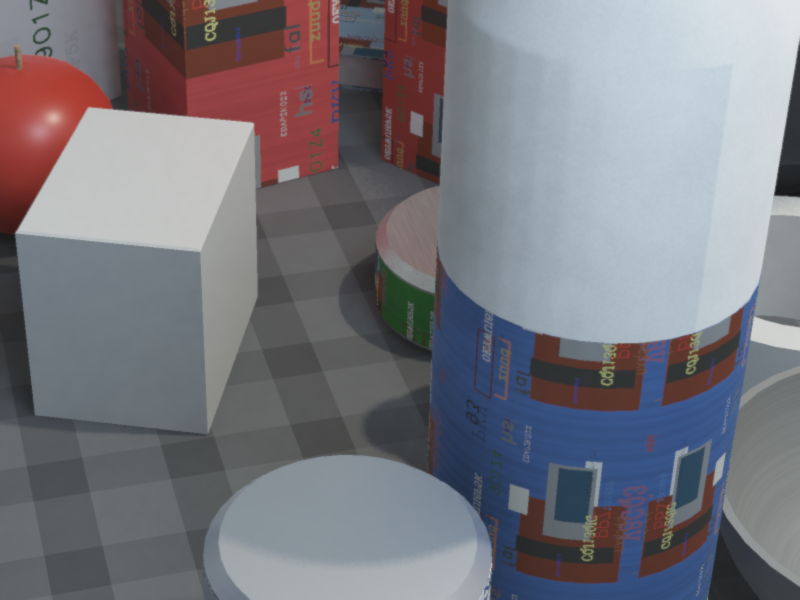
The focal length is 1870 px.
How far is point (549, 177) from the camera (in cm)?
45.1
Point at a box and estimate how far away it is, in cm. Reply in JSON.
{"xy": [140, 269], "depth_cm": 64.6}
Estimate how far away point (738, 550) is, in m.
0.58
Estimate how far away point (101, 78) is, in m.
0.88
